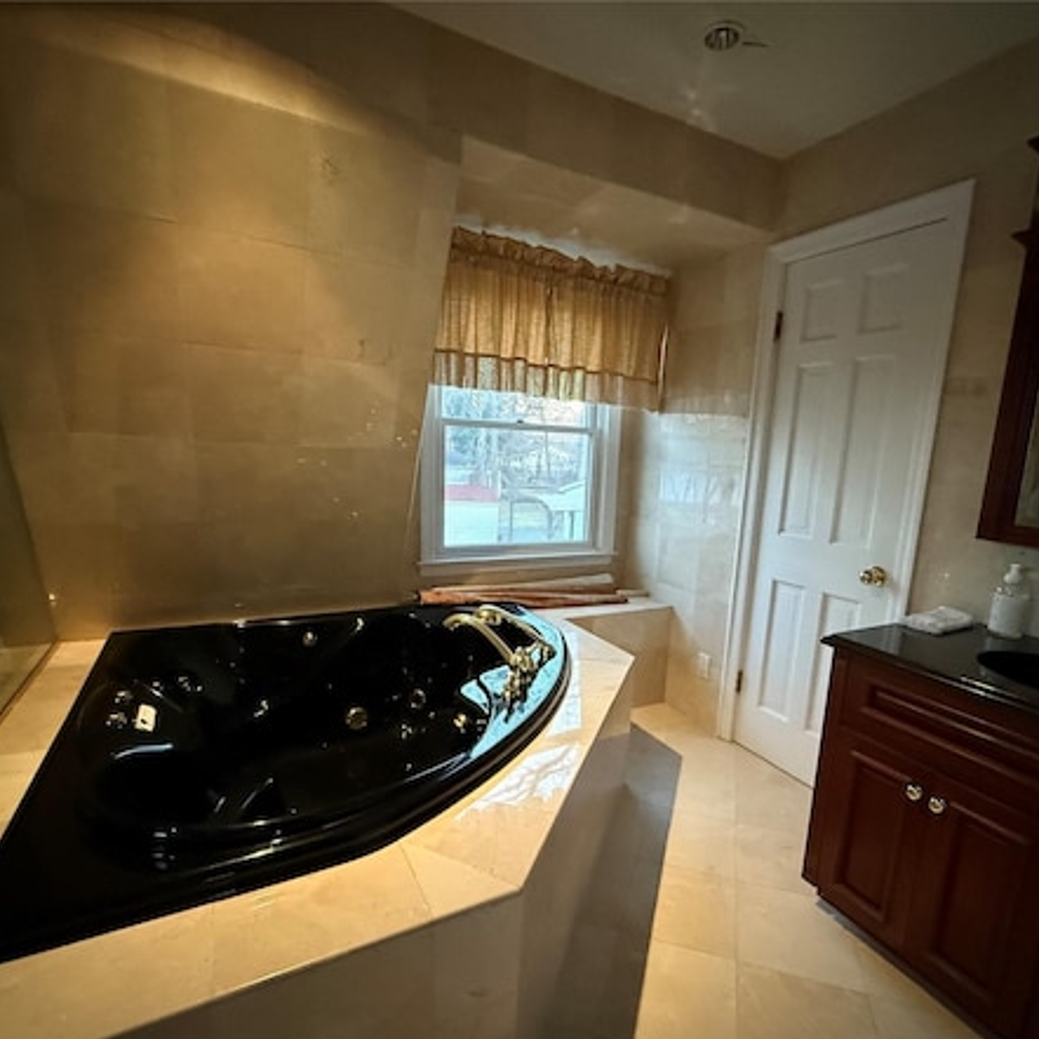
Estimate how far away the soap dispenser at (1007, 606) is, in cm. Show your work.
Endpoints: (1019, 563), (1005, 638)
Physical span ≈ 20.8 cm
Apparent span = √((1019 - 1005)² + (638 - 563)²) = 76 px
Focal length ≈ 590 px
Distance from the camera = focal length × physical span / apparent span = 590 × 20.8 / 76 = 161.5 cm
